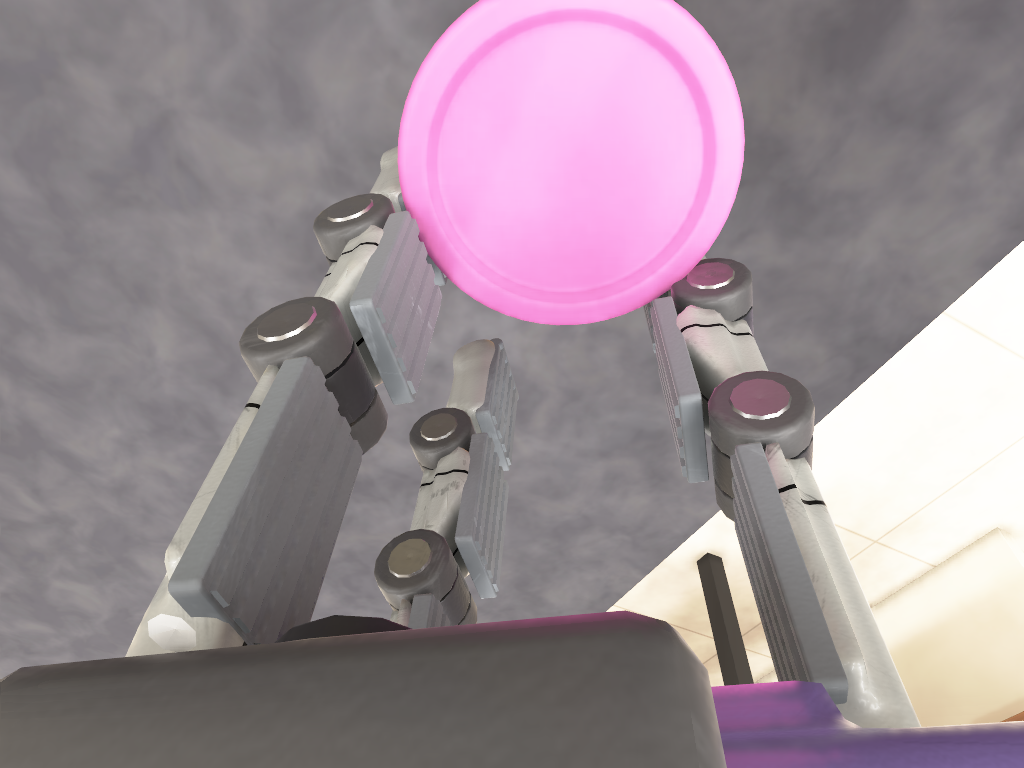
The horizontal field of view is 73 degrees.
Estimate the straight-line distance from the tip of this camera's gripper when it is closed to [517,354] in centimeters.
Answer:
33.2

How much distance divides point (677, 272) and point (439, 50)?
0.057 m

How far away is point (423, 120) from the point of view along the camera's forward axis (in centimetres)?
11.7

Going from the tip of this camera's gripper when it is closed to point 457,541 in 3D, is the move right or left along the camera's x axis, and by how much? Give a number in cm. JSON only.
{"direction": "left", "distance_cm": 2.1}

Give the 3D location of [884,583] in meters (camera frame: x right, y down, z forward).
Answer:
(1.066, 0.571, 1.995)

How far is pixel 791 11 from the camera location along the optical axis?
1.132 ft

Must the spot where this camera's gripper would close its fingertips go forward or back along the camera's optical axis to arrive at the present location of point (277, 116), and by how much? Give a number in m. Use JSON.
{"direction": "forward", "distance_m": 0.229}

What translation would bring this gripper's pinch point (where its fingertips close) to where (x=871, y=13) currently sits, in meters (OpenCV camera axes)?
(0.168, -0.168, 0.192)

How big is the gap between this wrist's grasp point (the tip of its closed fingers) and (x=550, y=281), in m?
0.020

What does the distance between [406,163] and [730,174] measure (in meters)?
0.056

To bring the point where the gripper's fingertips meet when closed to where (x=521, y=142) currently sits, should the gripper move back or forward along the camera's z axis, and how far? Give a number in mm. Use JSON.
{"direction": "back", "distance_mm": 33}

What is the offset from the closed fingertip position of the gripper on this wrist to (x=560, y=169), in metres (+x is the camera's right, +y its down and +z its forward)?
(-0.002, -0.022, -0.030)

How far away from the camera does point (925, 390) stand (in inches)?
60.43

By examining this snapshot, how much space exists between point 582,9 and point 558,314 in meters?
0.052

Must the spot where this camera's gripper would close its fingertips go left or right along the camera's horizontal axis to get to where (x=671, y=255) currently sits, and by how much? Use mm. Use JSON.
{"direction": "right", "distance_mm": 19}

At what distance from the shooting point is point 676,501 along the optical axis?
0.580 m

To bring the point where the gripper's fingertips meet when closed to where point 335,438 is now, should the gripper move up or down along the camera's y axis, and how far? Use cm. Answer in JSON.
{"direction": "down", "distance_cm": 2.3}

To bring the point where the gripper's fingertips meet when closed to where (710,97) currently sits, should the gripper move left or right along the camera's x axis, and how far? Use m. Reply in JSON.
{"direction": "right", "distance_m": 0.022}

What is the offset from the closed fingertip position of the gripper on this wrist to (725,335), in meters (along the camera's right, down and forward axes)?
(0.026, 0.007, -0.033)

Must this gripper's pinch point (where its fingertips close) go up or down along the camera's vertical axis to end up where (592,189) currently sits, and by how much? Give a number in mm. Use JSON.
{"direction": "up", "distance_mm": 19}
